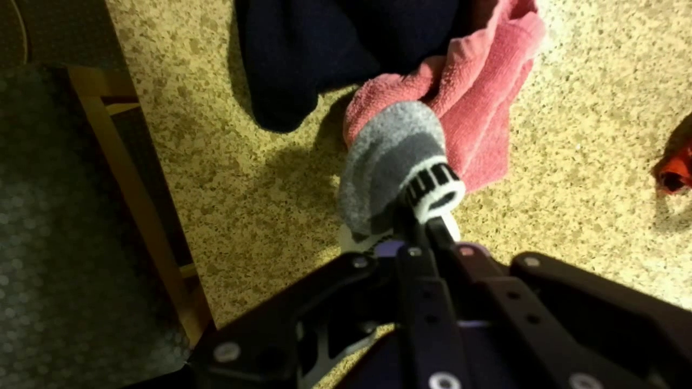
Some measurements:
Question: which one closer to camera, the point at (127, 166) or the dark navy cloth at pixel (324, 42)?
Answer: The dark navy cloth at pixel (324, 42)

Question: Tell me which of the gray sock at pixel (392, 146) and the pink towel at pixel (484, 119) is more distant from the lens.
Answer: The pink towel

Question: Say how far the dark navy cloth at pixel (324, 42) is from the gray sock at pixel (392, 146). Report lengths in m.
Answer: Approximately 0.118 m

Question: Along the viewing direction, how far away is the point at (376, 183) in m?
Answer: Approximately 0.162 m

Question: How far back from the lens is the point at (34, 369) in m?
Answer: Approximately 0.553 m

Question: closest to cam between the point at (197, 230) and the point at (425, 91)?
Answer: The point at (425, 91)

Question: Please tell me whether the point at (574, 26) or the point at (53, 131) is farther from the camera.
Answer: The point at (53, 131)

Question: what is distance between the point at (574, 26) and the point at (376, 183)
Report lengths in m.
Answer: Approximately 0.257 m

